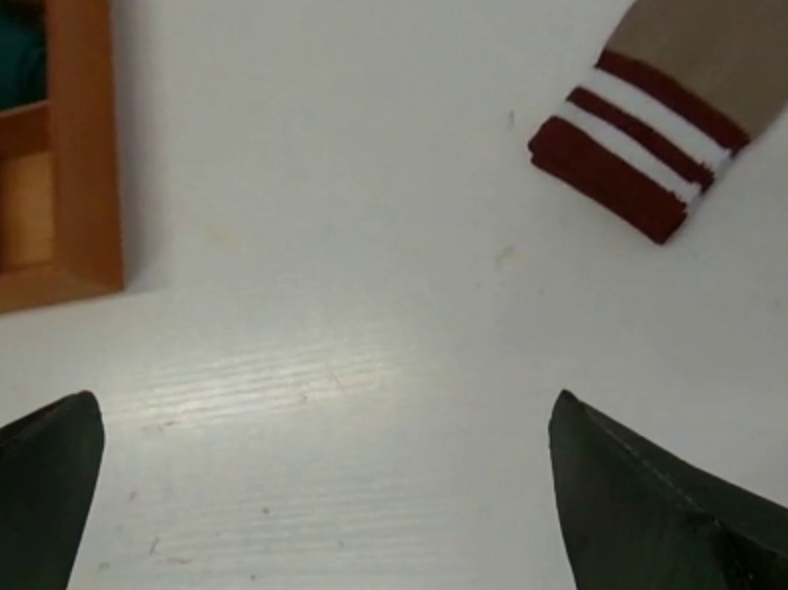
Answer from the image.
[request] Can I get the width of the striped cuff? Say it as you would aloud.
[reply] Seven centimetres
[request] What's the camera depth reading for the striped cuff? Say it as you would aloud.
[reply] Thirty-four centimetres
